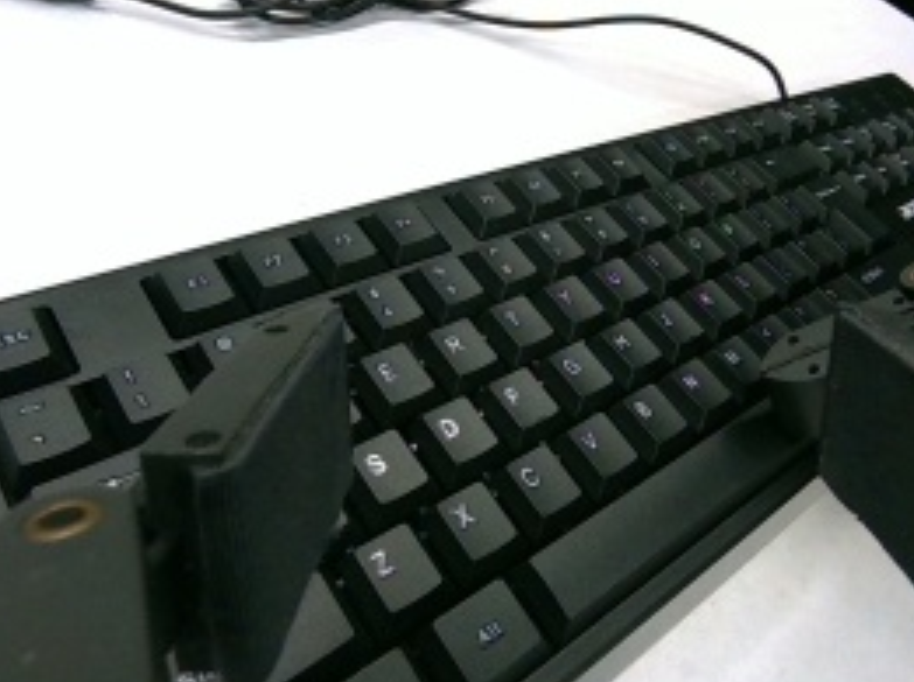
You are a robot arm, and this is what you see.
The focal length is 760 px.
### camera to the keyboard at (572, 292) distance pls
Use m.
0.21

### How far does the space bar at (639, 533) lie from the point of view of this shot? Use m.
0.17

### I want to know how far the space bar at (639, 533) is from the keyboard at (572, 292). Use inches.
3

